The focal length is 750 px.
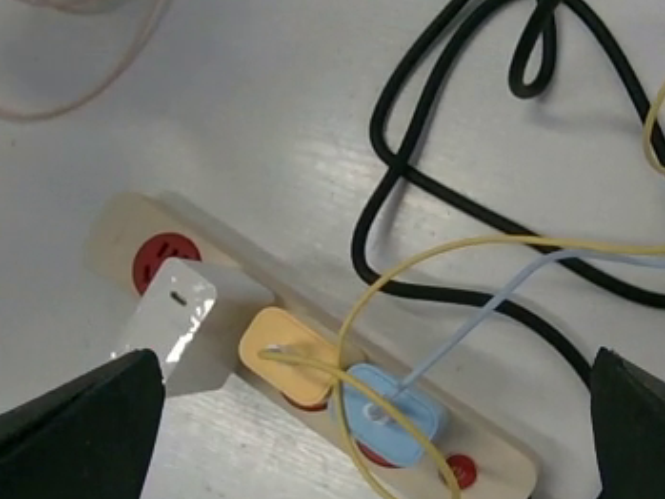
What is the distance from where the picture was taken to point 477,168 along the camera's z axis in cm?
37.0

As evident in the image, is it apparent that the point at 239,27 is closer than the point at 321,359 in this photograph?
No

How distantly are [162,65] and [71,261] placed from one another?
0.12 m

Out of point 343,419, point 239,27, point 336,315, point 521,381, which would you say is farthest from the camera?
point 239,27

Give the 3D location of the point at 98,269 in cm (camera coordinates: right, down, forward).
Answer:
(-11.7, 1.0, 38.8)

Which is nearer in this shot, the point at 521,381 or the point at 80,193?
the point at 521,381

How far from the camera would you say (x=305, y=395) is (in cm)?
30.2

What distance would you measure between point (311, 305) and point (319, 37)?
144 millimetres

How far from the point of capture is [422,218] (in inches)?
14.72

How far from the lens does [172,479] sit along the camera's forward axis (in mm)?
391

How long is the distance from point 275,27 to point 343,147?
79 millimetres

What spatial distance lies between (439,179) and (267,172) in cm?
9.1

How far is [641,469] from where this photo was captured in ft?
0.37

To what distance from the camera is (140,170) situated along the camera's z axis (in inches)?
16.64

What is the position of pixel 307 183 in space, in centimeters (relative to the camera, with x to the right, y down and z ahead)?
(-1.2, -3.4, 39.4)

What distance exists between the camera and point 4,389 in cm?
42.7

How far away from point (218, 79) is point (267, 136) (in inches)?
1.76

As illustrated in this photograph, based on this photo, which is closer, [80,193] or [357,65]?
[357,65]

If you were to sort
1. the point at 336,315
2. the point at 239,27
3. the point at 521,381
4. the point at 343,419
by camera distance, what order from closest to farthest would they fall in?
the point at 343,419 → the point at 521,381 → the point at 336,315 → the point at 239,27

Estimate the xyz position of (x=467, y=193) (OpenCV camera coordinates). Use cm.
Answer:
(6.7, -2.8, 36.9)

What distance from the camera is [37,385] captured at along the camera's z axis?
421 millimetres

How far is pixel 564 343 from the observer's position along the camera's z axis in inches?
13.25

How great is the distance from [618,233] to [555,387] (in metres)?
0.08
